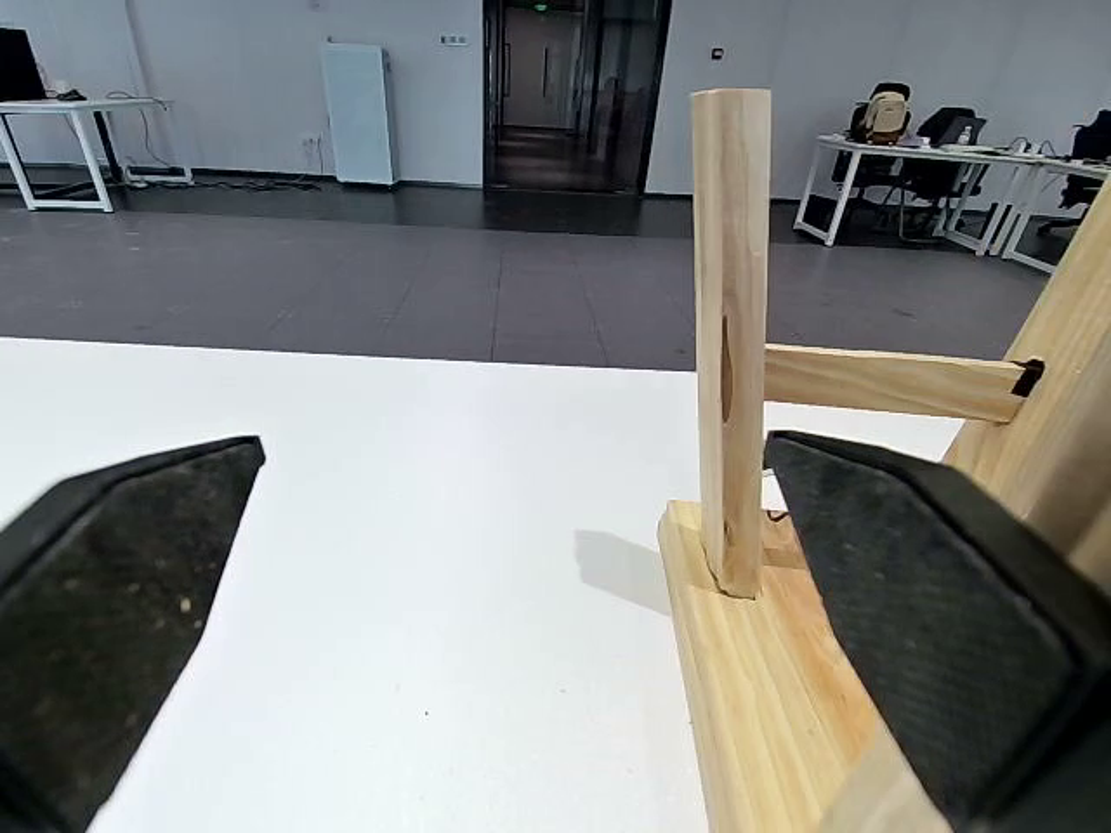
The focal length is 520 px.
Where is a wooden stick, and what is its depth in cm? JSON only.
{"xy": [731, 120], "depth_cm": 20.0}
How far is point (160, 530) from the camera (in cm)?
7.1
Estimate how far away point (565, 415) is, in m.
0.462
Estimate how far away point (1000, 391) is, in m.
0.231
